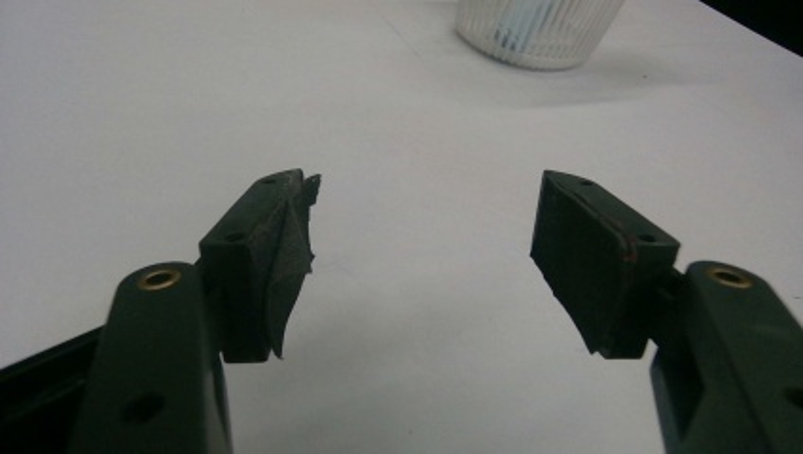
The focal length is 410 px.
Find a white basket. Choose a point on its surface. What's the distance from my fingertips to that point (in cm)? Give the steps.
Where the fingertips would meet: at (419, 209), depth: about 10.8 cm
White basket: at (536, 33), depth: about 30.0 cm
Ahead = object depth - fingertip depth = 30.0 - 10.8 = 19.2 cm
Right of the fingertips: about 9.4 cm
Down from the fingertips: about -13.8 cm
Total distance = sqrt(ahead^2 + right^2 + down^2) = sqrt(19.2^2 + 9.4^2 + (-13.8)^2) = 25.4 cm
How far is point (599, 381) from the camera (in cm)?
15.6
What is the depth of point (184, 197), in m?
0.17
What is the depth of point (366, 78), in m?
0.27
